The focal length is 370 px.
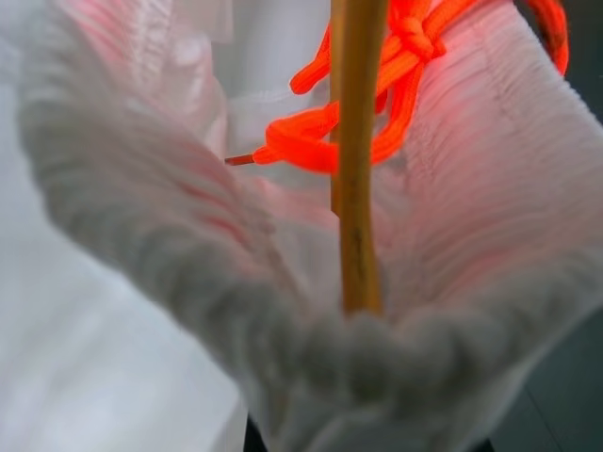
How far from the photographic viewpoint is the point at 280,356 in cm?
12.4

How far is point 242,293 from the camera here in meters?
0.132

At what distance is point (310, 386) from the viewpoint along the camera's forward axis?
122mm

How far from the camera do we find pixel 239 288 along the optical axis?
0.133 m

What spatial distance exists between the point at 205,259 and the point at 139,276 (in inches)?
1.00

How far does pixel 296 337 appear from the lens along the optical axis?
0.124 m

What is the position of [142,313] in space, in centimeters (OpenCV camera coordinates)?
(-8.2, 4.5, 19.3)

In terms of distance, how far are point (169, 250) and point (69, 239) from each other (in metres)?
0.046

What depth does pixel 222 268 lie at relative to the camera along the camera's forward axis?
5.37 inches

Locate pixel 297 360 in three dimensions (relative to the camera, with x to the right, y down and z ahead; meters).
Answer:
(-0.001, 0.044, 0.122)

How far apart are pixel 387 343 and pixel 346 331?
1.4 cm

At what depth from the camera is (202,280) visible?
0.133 meters

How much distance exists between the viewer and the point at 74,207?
0.147 meters

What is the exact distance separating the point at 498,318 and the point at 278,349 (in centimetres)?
7.9

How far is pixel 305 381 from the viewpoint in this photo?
122mm

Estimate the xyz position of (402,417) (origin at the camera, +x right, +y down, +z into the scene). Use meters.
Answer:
(0.035, 0.064, 0.123)

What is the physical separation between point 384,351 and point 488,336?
37mm

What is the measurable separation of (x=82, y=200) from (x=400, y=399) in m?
0.141
